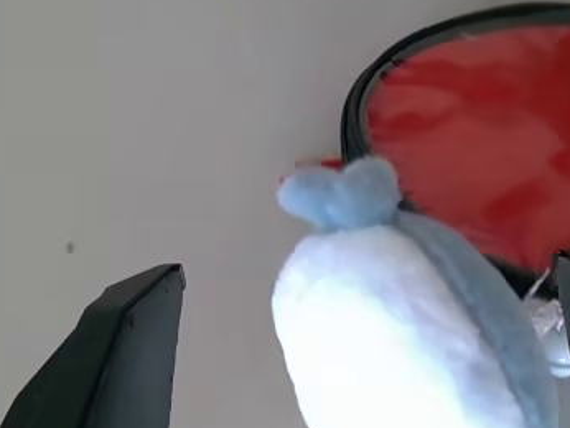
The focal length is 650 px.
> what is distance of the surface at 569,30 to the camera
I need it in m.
0.311
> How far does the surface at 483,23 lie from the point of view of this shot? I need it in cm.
31.9
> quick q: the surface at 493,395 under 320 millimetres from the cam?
yes
